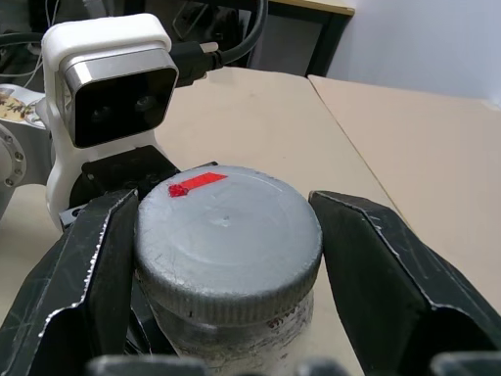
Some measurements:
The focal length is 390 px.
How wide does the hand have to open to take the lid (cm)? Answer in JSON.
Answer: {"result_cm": 4.3}
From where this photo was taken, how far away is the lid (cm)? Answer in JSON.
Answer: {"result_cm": 9.1}
